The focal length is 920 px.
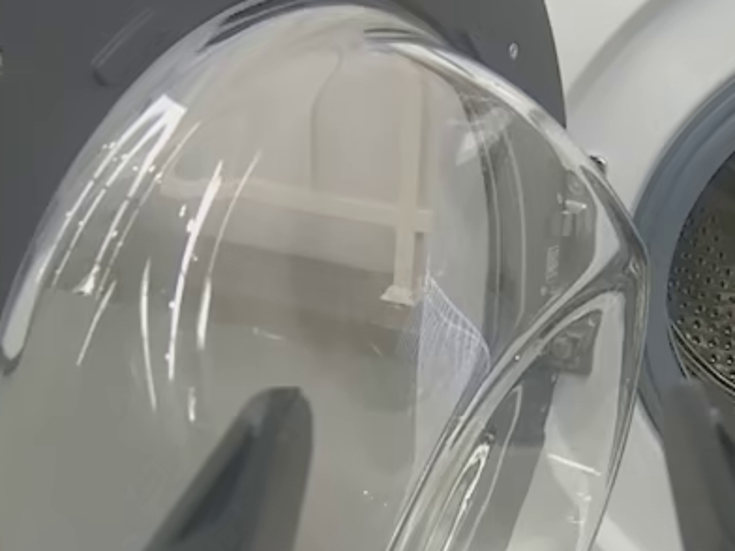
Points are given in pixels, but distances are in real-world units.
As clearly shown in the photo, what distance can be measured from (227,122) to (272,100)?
0.017m

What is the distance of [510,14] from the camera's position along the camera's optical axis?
43.3cm

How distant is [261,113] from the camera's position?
0.930 ft

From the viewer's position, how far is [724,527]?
7.2cm

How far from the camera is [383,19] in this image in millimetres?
337

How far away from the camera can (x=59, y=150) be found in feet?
0.823

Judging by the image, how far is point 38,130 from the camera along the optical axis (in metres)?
0.245

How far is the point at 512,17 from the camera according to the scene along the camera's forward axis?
1.435 ft

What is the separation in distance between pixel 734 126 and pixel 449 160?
10.74 inches

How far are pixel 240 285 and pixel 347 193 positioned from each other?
1.91 inches

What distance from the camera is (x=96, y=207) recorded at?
25.9cm

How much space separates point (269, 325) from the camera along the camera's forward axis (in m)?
0.276

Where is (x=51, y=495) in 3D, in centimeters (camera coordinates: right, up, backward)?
(-8.5, -6.1, -25.7)

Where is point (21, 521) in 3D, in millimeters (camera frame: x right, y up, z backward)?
(-93, -68, -257)

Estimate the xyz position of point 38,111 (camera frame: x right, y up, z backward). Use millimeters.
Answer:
(-82, 41, -244)
